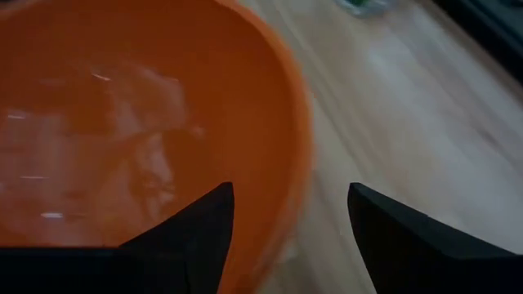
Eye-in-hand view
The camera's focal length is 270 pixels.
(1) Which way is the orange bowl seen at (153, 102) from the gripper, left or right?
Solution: My answer: left.
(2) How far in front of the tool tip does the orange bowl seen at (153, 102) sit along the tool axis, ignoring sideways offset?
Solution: 12.4 cm ahead.
